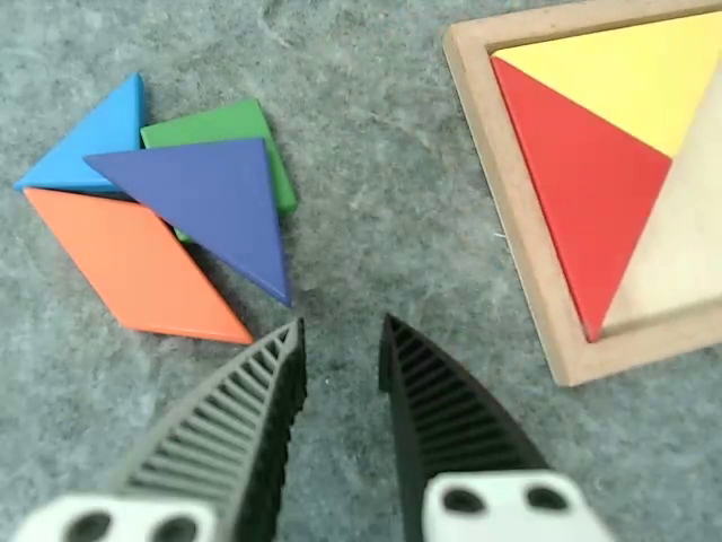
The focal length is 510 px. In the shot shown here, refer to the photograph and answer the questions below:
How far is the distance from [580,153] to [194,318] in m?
0.12

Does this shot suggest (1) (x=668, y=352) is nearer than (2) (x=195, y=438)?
No

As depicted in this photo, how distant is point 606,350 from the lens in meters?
0.14

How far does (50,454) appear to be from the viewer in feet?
0.42

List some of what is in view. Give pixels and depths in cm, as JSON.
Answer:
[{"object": "dark blue triangle", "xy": [216, 203], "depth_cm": 13.2}, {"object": "orange parallelogram", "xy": [130, 265], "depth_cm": 13.3}, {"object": "green square", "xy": [227, 125], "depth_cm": 14.3}, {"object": "light blue triangle", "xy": [91, 140], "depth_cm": 13.7}]

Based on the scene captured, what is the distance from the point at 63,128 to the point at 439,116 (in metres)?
0.11

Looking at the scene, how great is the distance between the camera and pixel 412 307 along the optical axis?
0.474 ft

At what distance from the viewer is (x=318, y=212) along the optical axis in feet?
0.48

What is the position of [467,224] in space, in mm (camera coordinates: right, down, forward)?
(32, -15, 151)

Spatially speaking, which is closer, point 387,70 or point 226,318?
point 226,318

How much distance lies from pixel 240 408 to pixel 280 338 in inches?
1.04

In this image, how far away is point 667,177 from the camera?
158 mm

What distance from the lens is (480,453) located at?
8.7 cm

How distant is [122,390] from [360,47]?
121 mm

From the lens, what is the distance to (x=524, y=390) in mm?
142

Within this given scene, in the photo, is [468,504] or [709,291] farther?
[709,291]

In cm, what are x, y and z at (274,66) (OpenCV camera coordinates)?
(-2.6, -6.3, 15.5)

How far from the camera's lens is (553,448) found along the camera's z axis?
0.14m
